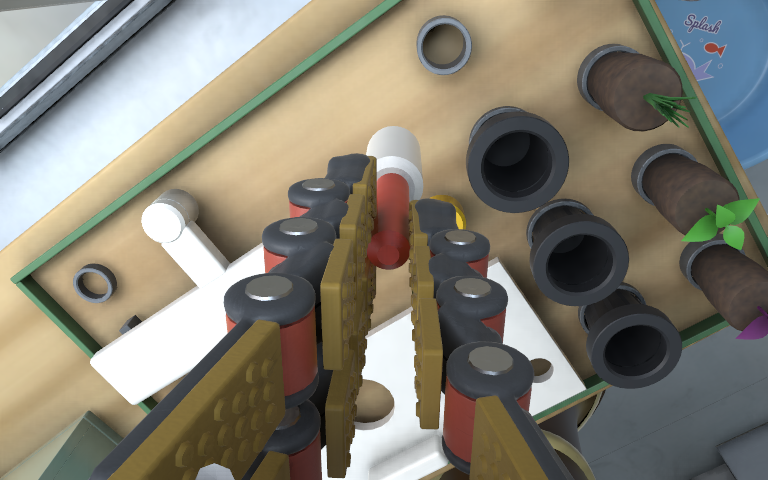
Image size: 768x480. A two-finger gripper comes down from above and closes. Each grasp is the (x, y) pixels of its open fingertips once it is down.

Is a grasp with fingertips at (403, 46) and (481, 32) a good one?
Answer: Yes

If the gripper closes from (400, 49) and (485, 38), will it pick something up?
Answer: Yes

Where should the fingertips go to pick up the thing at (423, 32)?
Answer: [[401, 64], [485, 22]]

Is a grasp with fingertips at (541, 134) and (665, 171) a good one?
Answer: No

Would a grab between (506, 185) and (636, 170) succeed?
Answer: No

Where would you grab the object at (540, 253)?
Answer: [[493, 233], [637, 260]]

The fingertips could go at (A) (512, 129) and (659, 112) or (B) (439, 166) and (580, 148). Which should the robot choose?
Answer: B

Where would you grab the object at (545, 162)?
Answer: [[450, 181], [570, 115]]

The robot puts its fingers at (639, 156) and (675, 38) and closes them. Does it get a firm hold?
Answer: Yes

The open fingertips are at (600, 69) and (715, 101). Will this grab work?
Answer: Yes

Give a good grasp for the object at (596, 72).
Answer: [[607, 139], [703, 49]]

